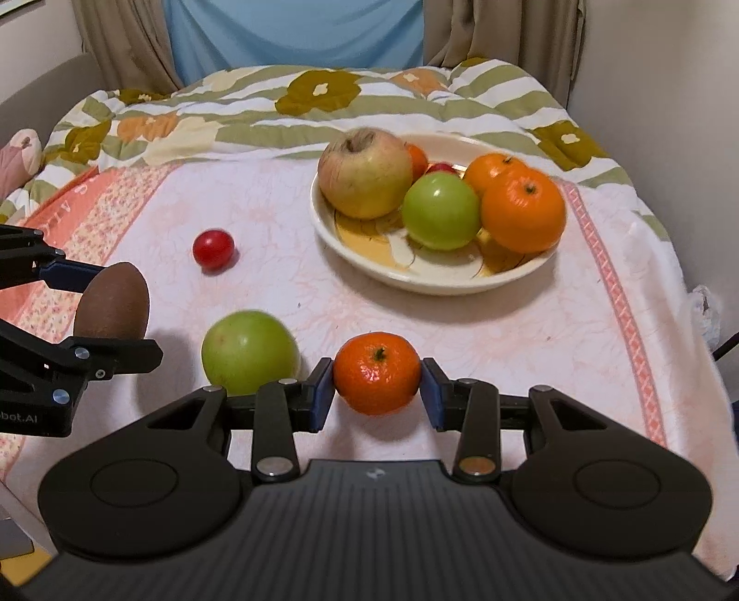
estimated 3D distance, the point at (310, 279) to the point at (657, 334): 276 millimeters
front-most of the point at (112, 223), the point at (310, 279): the point at (310, 279)
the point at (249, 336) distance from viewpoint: 163 millimeters
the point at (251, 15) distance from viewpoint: 1084 millimeters
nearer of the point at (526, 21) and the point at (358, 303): the point at (358, 303)
